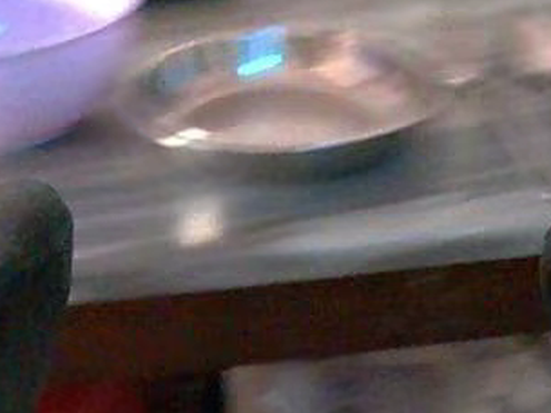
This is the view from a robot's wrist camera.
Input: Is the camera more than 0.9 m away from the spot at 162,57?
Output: no
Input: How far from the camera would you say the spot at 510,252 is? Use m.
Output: Along the camera's viewing axis, the spot at 510,252 is 0.305 m out.
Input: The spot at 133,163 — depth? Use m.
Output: Looking through the camera, the spot at 133,163 is about 0.354 m away.
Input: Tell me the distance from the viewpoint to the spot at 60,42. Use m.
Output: The distance between the lens and the spot at 60,42 is 0.323 m.
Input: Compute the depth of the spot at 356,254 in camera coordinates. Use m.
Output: Measured from the camera, the spot at 356,254 is 0.299 m away.
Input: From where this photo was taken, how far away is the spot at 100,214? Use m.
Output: From the viewpoint of this photo, the spot at 100,214 is 0.320 m away.
